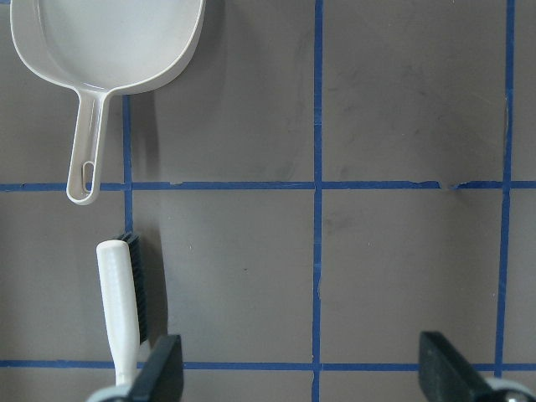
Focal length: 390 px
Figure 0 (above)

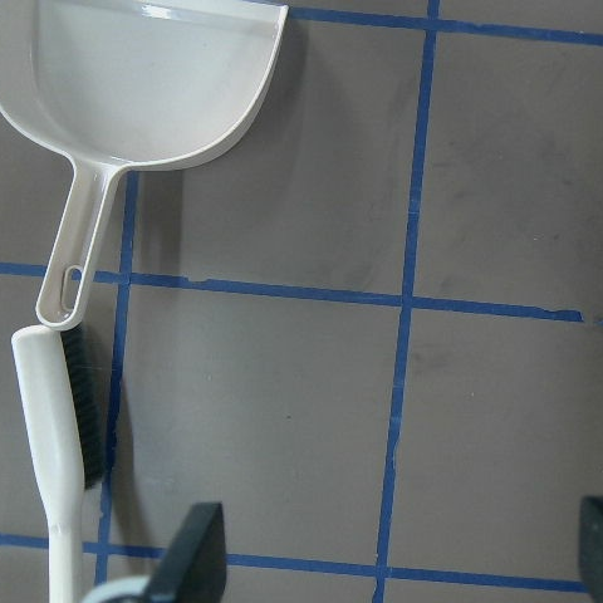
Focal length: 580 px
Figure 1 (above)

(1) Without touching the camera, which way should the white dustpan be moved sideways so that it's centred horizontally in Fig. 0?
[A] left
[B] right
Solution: [B] right
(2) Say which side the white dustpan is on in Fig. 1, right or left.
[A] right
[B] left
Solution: [B] left
